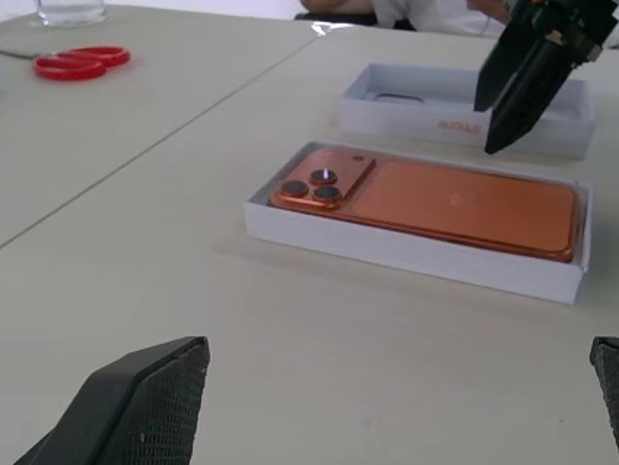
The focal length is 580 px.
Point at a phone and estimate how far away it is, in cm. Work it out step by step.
Location: (462, 206)
Edge pixels: (284, 176), (577, 225)
Apparent span = sqrt((577 - 284)**2 + (225 - 176)**2) = 297 px
Real span ~ 15.8 cm
Depth = focal length * real span / apparent span = 580 * 15.8 / 297 = 30.9 cm
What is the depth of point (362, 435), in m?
0.205
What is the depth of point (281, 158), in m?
0.394
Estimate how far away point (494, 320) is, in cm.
25.9
